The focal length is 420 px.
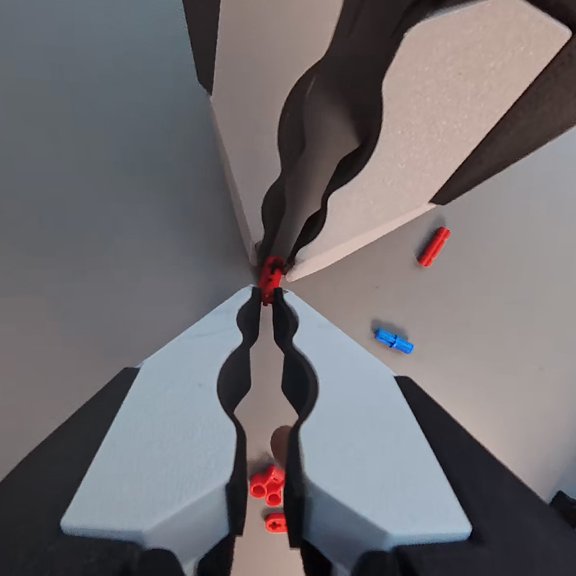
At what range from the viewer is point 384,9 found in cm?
15.0

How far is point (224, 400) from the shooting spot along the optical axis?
0.09 meters

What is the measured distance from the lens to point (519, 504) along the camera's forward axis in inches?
2.60

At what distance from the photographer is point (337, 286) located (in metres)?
0.17

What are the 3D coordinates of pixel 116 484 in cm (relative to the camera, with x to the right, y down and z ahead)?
(-2.9, 3.3, 6.6)

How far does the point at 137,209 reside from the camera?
15.6 cm

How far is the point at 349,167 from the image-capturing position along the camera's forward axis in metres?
0.12

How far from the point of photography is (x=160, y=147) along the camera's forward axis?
0.500 feet

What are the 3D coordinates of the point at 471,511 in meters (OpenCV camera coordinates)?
(0.029, 0.036, 0.064)

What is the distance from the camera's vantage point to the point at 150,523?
6.0cm

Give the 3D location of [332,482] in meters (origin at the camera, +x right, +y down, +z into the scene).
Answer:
(0.007, 0.033, 0.068)

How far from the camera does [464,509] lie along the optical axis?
65mm
